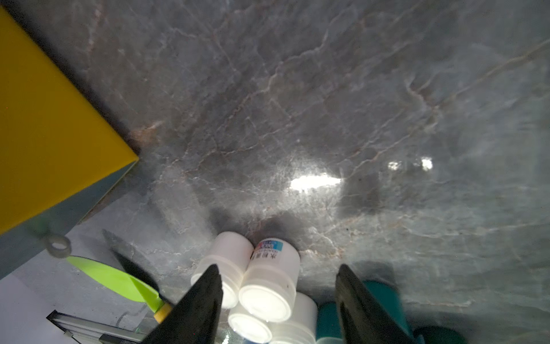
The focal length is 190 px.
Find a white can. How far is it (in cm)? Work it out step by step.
Location: (232, 248)
Endpoints: (205, 256), (242, 277)
Size in the image = √((242 - 205)² + (277 - 256)²) = 43 px
Physical size ≈ 2.9 cm
Depth = focal length × physical size / size in the image = 190 × 2.9 / 43 = 12.8 cm
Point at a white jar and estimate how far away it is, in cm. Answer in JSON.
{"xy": [295, 331], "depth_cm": 13.5}
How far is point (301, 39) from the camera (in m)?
0.077
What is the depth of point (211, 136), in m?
0.109
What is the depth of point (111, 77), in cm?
10.9
